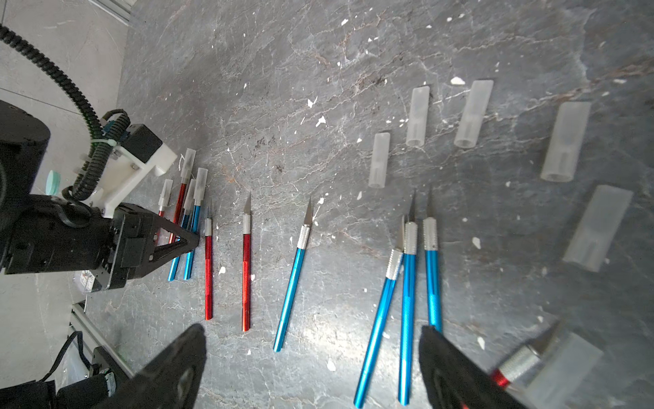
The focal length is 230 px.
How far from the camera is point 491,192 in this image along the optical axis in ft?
0.479

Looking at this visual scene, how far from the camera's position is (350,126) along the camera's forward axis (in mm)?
205

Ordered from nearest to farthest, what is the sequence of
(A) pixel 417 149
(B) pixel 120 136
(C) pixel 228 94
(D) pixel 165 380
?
(D) pixel 165 380 → (A) pixel 417 149 → (B) pixel 120 136 → (C) pixel 228 94

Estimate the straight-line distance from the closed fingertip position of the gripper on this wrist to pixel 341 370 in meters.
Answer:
0.121

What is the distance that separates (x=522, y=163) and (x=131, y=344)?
0.549m

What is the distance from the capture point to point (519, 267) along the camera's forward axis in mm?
135

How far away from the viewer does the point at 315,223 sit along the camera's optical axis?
21.4 centimetres

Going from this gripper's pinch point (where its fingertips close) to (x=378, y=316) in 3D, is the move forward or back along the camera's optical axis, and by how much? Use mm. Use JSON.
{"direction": "forward", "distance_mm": 74}

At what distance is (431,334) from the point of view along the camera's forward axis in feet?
0.282

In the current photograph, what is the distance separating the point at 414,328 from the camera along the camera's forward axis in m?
0.160

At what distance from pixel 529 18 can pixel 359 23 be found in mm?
124

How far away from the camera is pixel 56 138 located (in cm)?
52.8

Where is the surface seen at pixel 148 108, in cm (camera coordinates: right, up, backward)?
(-32.3, 17.5, -44.6)

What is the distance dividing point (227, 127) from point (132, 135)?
0.342ft

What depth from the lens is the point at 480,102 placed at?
14.8 cm

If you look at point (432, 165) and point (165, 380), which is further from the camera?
point (432, 165)

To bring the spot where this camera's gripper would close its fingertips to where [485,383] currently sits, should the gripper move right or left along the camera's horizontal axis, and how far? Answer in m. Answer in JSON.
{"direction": "right", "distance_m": 0.047}

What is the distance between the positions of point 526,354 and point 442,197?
0.310ft

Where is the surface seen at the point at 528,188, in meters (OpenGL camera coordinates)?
(0.128, 0.009, -0.137)

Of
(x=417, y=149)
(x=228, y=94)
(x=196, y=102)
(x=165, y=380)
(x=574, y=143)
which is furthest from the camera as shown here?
(x=196, y=102)

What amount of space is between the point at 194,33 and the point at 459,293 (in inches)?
19.20

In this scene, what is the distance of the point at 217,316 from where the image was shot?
10.76 inches

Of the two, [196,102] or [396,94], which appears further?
[196,102]

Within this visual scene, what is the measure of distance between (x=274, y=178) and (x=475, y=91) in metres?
0.183

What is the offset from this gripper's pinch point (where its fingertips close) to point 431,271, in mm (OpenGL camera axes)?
(78, 9, -59)

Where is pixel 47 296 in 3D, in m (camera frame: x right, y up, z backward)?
(-0.620, -0.199, -0.530)

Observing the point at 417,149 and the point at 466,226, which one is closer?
the point at 466,226
